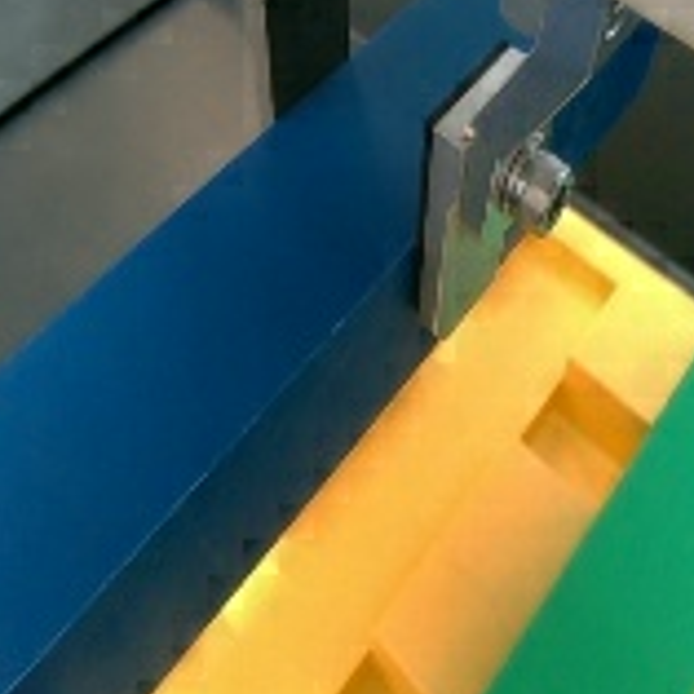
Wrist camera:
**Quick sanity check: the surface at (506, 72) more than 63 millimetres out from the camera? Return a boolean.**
True

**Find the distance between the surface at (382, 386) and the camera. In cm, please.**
15.3 centimetres.

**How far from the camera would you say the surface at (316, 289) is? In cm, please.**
13.1 centimetres.

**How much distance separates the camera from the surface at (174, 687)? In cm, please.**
20.3 centimetres.

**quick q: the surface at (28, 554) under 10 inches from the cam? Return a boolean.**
True

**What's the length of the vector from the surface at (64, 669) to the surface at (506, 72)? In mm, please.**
102 millimetres.

